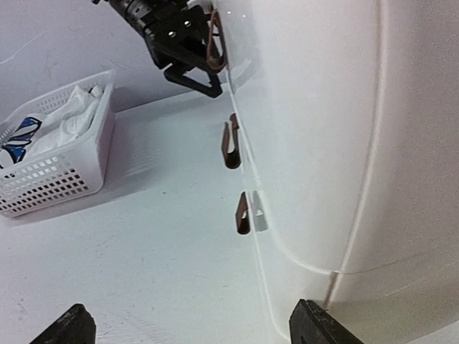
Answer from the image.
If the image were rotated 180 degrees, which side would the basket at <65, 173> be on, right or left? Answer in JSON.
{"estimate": "right"}

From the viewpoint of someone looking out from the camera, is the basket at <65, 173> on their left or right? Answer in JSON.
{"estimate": "left"}

